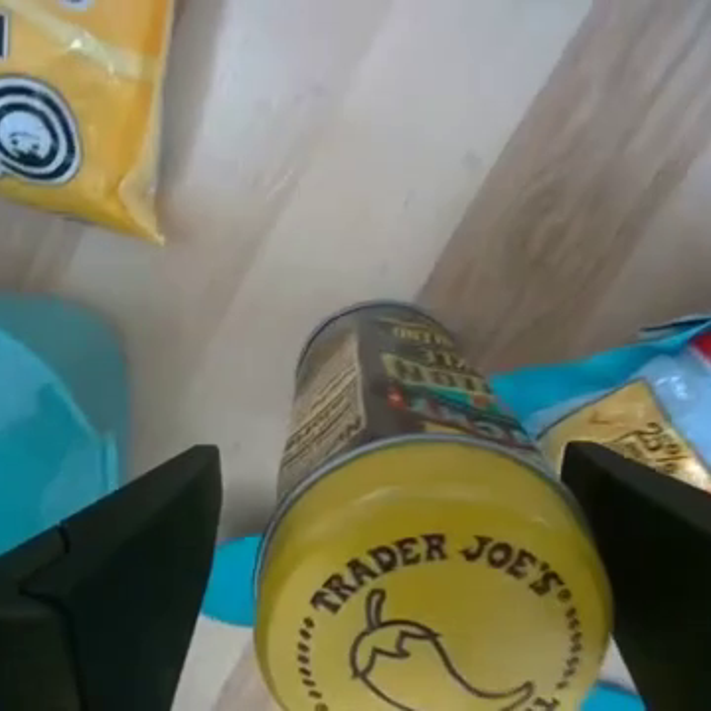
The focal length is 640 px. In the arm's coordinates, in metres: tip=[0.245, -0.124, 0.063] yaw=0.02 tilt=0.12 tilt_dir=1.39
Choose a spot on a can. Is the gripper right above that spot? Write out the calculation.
Can: pixel (433, 595)
Spot straight below the gripper: (403, 473)
Error right in the image ≈ 0.000 m
Error up in the image ≈ -0.002 m
Image right, in the arm's axes = (cos(yaw), sin(yaw)) = (cos(0.02), sin(0.02)) = (1.000, 0.020)
Image up, in the arm's axes = (-sin(yaw), cos(yaw)) = (-0.020, 1.000)
Move = error right * image right + error up * image up = 0.000 * (1.000, 0.020) + (-0.002) * (-0.020, 1.000) = (0.000, -0.002) m
Target = tip + move = (0.245, -0.124) + (0.000, -0.002) = (0.245, -0.126) m
Distance to move = sqrt(0.000^2 + (-0.002)^2) = 0.002 m
Lined up (within 0.02 m)? 0.002 < 0.02, so yes
